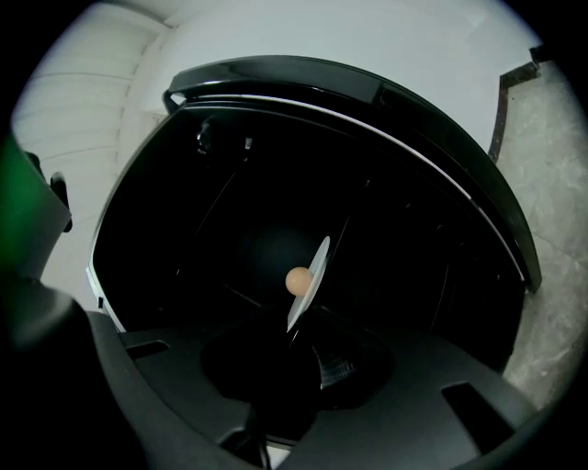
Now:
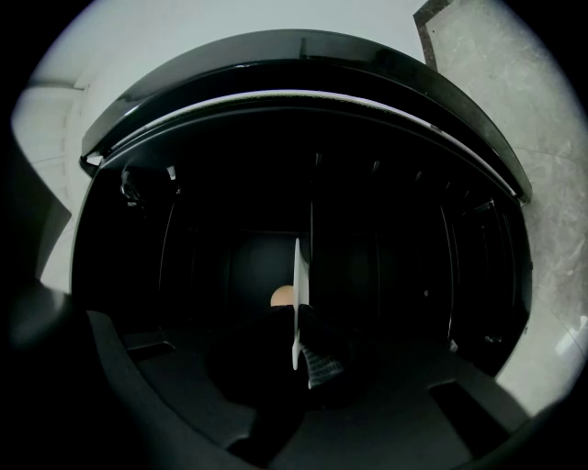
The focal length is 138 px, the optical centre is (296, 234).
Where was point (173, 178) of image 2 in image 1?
[247, 147]
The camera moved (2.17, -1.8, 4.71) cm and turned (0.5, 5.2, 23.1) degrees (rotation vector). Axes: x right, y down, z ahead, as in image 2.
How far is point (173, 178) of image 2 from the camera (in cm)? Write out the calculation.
In image 1: (247, 147)
Lens distortion: too large to triangulate
Estimated depth ≈ 15.6 cm
